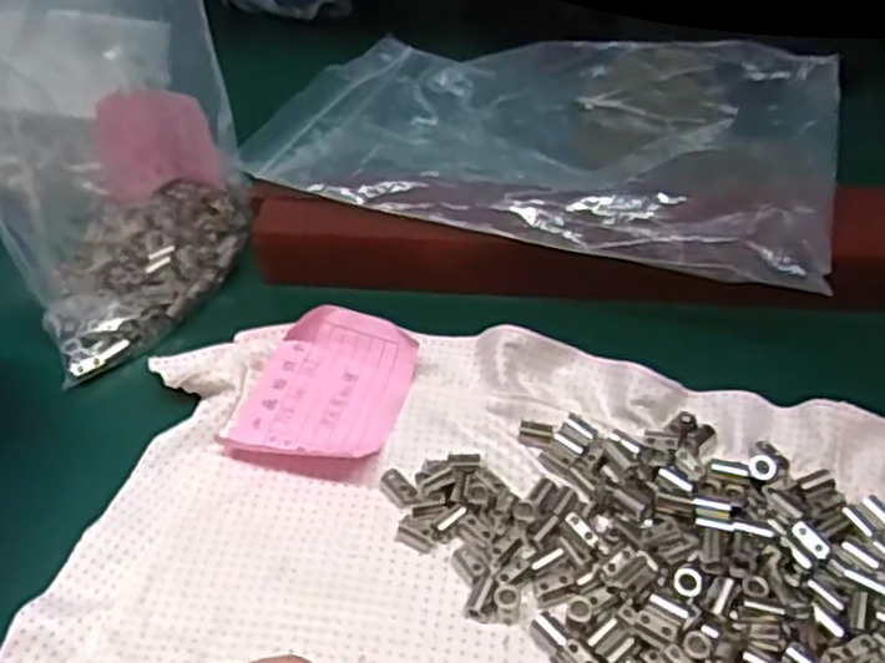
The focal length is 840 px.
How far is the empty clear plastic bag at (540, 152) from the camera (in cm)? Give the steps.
Edge pixels: (242, 144), (831, 223)
Real size ≈ 33.0 cm
Size in the image = √((831 − 242)² + (223 − 144)²) = 594 px
Distance = focal length × real size / size in the image = 840 × 33.0 / 594 = 46.7 cm
